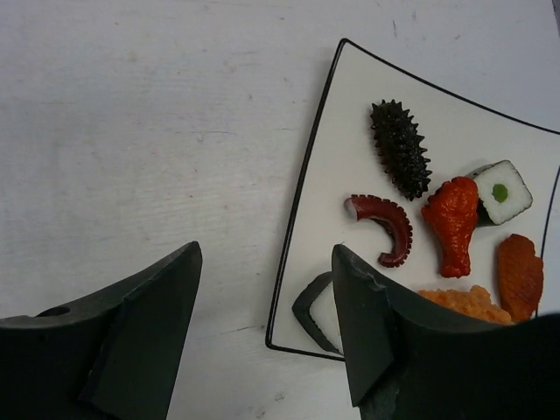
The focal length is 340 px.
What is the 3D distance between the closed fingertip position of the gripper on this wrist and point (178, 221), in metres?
0.092

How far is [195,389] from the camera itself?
0.214 metres

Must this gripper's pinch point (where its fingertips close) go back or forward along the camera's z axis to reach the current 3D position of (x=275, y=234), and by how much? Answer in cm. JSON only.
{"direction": "forward", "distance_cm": 8.7}

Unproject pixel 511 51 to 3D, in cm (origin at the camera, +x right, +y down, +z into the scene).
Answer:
(21.4, -15.1, 31.3)

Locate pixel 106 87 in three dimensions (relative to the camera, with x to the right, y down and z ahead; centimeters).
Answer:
(-11.1, -8.1, 21.7)

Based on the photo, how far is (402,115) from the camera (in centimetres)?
23.5

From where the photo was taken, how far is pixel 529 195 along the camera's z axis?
25.8 cm

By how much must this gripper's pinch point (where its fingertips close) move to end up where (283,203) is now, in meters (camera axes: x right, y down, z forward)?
(0.008, -0.025, 0.091)

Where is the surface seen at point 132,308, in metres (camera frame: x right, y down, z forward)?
(-0.037, 0.023, 0.084)

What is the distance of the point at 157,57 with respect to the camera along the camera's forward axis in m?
0.227

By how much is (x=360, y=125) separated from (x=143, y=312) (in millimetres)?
207

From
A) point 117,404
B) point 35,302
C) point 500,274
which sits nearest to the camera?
point 117,404

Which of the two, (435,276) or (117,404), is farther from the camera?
(435,276)

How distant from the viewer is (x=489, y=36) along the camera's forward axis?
308mm

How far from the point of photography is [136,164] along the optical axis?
0.217 meters

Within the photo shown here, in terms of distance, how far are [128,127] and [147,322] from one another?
0.535 ft

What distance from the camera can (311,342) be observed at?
22.2 cm

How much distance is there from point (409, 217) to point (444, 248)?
0.110 ft

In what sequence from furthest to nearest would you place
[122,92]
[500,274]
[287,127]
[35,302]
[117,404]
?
1. [500,274]
2. [287,127]
3. [122,92]
4. [35,302]
5. [117,404]

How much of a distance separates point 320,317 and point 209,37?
201 millimetres

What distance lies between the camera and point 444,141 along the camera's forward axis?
0.891 feet

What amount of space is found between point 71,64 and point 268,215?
0.515 ft

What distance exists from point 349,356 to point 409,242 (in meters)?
0.144

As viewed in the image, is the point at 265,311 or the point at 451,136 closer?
the point at 265,311

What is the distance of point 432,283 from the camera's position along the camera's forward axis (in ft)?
0.867

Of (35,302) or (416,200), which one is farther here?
(416,200)

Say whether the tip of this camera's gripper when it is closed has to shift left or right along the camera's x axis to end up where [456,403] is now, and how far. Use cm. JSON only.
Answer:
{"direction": "right", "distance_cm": 3.5}
